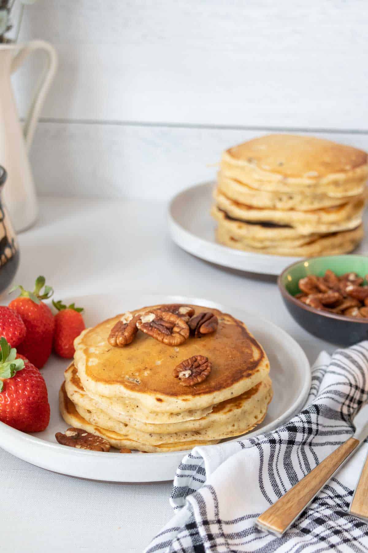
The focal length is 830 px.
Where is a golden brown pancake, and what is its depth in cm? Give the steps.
Position in the image: (216, 429)
Edge pixels: (67, 421), (265, 413)
Size in the image = sqrt((265 - 67)**2 + (421 - 413)**2) = 198 px
Real size ~ 10.9 cm
Depth = focal length * real size / size in the image = 830 * 10.9 / 198 = 45.7 cm
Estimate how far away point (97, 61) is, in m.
0.808
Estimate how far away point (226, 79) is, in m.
0.793
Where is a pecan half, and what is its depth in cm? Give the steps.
Position in the image: (82, 440)
Edge pixels: (55, 434), (109, 445)
Size in the image = sqrt((109 - 55)**2 + (445 - 434)**2) = 55 px
Real size ~ 3.0 cm
Depth = focal length * real size / size in the image = 830 * 3.0 / 55 = 45.3 cm
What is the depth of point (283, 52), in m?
0.767
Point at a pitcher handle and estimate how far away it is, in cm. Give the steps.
Position in the image: (40, 85)
Edge pixels: (28, 149), (40, 40)
Size in the image = sqrt((40 - 28)**2 + (149 - 40)**2) = 110 px
Real size ~ 10.0 cm
Depth = focal length * real size / size in the image = 830 * 10.0 / 110 = 75.5 cm
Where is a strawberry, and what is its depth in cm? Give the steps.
Position in the image: (35, 322)
Edge pixels: (38, 276), (38, 368)
Size in the image = 368 - 276 = 92 px
Real size ~ 5.7 cm
Depth = focal length * real size / size in the image = 830 * 5.7 / 92 = 51.4 cm
